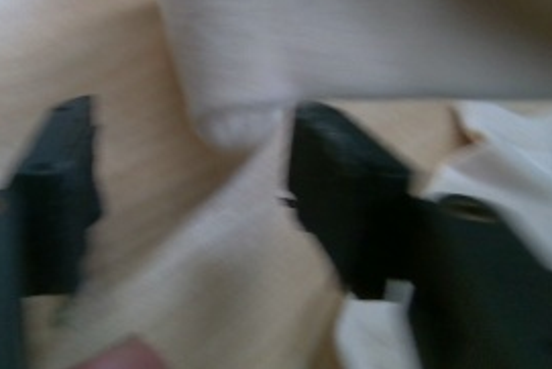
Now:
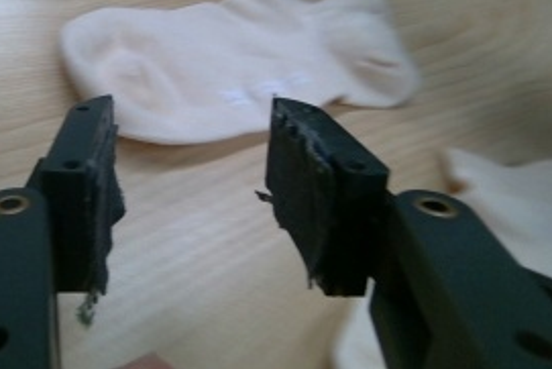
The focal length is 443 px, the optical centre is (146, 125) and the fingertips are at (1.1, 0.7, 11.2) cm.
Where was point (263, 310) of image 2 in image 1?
[257, 289]
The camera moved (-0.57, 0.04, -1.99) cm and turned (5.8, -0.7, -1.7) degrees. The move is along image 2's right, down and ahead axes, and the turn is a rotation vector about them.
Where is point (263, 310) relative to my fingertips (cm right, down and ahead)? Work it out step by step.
In image 1: (257, 289)
Lens distortion: small
With the camera's turn undone = (257, 289) rotated by (-5.8, 0.7, 1.7) degrees = (262, 346)
Disparity in y = 346 - 310 = 36 px
Pixels from centre = 346 - 125 = 221 px
Depth = (focal length · move down - pixels from centre · move ahead) / disparity = (443 · 0.04 - 221 · (-1.99)) / 36 = (17.72 - (-439.79)) / 36 = 457.51 / 36 = 12.7 cm
Right of the camera = (x - centre x) · depth / focal length = (263 - 146) · 12.7 / 443 = 3.4 cm
Down from the camera = (y - centre y) · depth / focal length = (310 - 125) · 12.7 / 443 = 5.3 cm
Offset = (right, down, depth) - fingertips = (3.4, 5.3, 12.7) - (1.1, 0.7, 11.2) = (2.3, 4.6, 1.5) cm
Between the fingers? no
